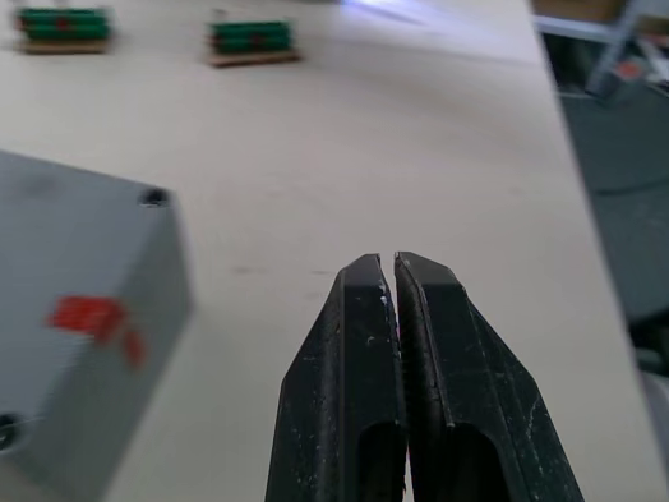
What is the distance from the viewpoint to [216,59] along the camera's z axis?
0.902 ft

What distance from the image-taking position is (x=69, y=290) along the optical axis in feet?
0.395

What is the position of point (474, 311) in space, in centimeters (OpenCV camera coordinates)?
(2.1, 0.9, 7.6)

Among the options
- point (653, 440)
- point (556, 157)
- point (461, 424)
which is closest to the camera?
point (461, 424)

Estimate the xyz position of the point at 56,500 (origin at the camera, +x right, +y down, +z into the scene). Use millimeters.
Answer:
(-67, 60, 123)

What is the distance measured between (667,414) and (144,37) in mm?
364

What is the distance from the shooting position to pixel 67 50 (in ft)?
0.866

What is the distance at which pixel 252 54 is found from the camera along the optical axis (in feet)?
0.920

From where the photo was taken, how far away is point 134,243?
5.22 inches

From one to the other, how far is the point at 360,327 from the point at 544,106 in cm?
26.8

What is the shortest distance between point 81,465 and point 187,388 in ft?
0.138

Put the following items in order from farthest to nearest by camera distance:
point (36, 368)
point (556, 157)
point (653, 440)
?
point (556, 157) > point (653, 440) > point (36, 368)

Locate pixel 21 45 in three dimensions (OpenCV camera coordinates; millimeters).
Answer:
(-169, -111, 265)

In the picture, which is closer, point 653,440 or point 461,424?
point 461,424

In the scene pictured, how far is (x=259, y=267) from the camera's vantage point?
19.5 cm

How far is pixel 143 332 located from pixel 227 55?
0.189 meters

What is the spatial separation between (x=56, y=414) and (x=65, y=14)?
0.770ft

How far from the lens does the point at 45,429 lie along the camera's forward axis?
107 millimetres

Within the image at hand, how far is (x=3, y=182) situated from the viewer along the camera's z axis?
139 millimetres

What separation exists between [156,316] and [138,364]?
0.015m

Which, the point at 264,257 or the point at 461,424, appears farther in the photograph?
the point at 264,257

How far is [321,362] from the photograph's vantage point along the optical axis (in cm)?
7.0

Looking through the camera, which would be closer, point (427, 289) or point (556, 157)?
point (427, 289)
